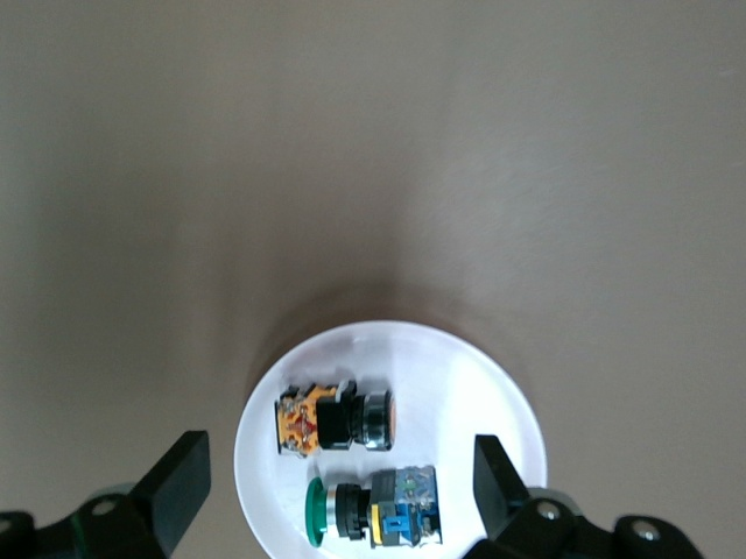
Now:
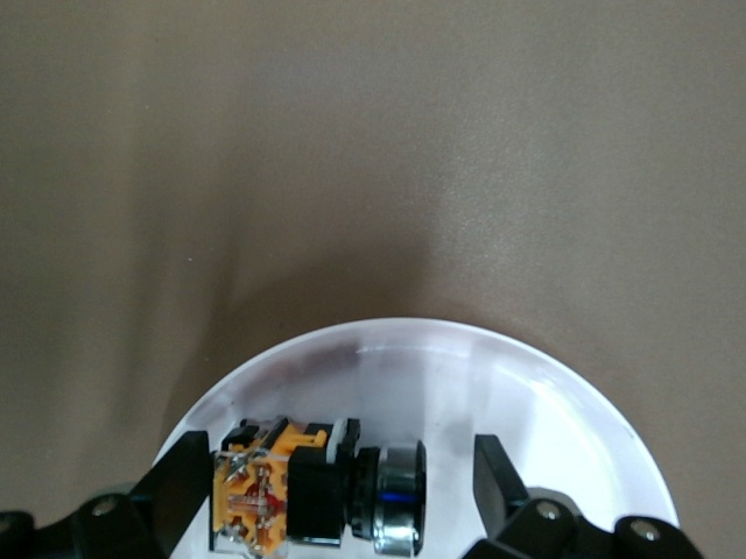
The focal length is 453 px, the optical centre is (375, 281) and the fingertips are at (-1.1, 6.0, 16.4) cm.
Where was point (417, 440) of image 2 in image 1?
[387, 389]
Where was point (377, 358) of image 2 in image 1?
[364, 344]
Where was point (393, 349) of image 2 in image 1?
[373, 338]
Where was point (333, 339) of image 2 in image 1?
[339, 335]
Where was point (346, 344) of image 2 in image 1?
[346, 337]
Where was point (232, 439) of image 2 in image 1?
[285, 395]
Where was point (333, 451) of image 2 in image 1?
[338, 396]
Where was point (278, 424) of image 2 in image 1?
[310, 387]
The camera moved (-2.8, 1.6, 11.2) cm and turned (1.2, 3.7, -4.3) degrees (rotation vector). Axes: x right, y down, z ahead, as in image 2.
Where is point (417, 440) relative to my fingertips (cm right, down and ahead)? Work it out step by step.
Same point in image 1: (387, 389)
Lens distortion: small
Without the rotation = (387, 389) rotated by (-1.2, -3.7, 4.3) degrees = (349, 399)
Shift in x = 349 - 417 = -68 px
Pixels from centre = 349 - 375 = -26 px
Depth = (focal length · move right - pixels from centre · move ahead) / shift = (453 · (-2.8) - (-26) · 11.2) / (-68) = (-1268.4 - (-291.2)) / (-68) = -977.2 / (-68) = 14.4 cm
Right of the camera = (x - centre x) · depth / focal length = (417 - 375) · 14.4 / 453 = 1.3 cm
Down from the camera = (y - centre y) · depth / focal length = (440 - 281) · 14.4 / 453 = 5.1 cm
Offset = (right, down, depth) - fingertips = (1.3, 5.1, 14.4) - (-1.1, 6.0, 16.4) = (2.4, -0.9, -2.0) cm
Would closing now pinch that exact spot? maybe
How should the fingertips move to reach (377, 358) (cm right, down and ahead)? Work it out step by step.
Same point in image 1: (364, 344)
Lens distortion: small
Without the rotation = (364, 344) rotated by (-1.2, -3.7, 4.3) degrees = (329, 352)
Shift in x = 329 - 377 = -48 px
Pixels from centre = 329 - 375 = -46 px
Depth = (focal length · move right - pixels from centre · move ahead) / shift = (453 · (-2.8) - (-46) · 11.2) / (-48) = (-1268.4 - (-515.2)) / (-48) = -753.2 / (-48) = 15.7 cm
Right of the camera = (x - centre x) · depth / focal length = (377 - 375) · 15.7 / 453 = 0.1 cm
Down from the camera = (y - centre y) · depth / focal length = (358 - 281) · 15.7 / 453 = 2.7 cm
Offset = (right, down, depth) - fingertips = (0.1, 2.7, 15.7) - (-1.1, 6.0, 16.4) = (1.2, -3.3, -0.7) cm
Would closing now pinch that exact spot? no
